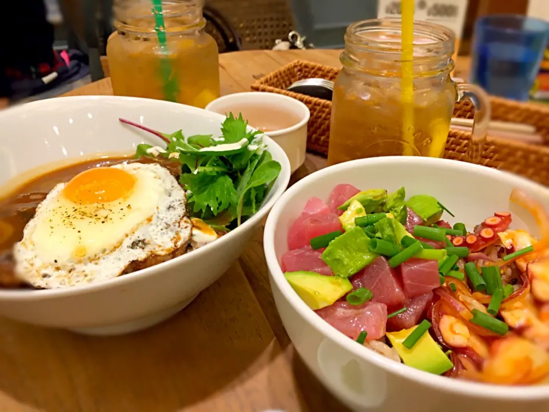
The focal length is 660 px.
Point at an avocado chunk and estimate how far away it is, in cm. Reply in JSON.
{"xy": [318, 288], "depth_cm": 29.3}
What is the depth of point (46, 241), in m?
0.33
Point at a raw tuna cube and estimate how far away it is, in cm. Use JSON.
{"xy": [357, 319], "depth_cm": 28.8}
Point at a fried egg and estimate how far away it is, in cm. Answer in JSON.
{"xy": [103, 225], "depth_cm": 33.9}
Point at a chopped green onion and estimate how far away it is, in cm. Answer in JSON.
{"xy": [489, 323], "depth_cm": 28.7}
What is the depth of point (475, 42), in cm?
29.4
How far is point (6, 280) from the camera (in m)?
0.32
